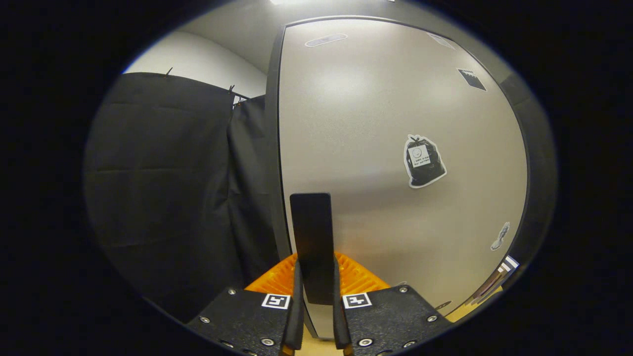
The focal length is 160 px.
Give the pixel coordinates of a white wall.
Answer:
[198,59]

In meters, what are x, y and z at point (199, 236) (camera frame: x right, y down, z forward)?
(-0.734, 0.360, 0.723)

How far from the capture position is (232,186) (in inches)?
38.04

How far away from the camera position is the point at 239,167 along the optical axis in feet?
3.169

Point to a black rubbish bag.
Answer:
(424, 161)

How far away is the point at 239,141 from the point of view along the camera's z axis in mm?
1007

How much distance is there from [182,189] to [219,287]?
0.758 m

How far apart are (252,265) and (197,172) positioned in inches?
30.86

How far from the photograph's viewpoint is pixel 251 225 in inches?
35.90

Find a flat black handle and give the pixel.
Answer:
(311, 232)

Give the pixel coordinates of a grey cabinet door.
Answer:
[376,148]

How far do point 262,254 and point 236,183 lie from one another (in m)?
0.555

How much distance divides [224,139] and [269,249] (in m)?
0.945

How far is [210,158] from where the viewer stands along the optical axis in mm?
896

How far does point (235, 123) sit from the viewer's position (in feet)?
3.423

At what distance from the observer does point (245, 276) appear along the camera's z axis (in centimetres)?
89.3

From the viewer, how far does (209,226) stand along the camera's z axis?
809 millimetres

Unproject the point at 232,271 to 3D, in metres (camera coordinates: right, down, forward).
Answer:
(-0.604, 0.678, 0.829)
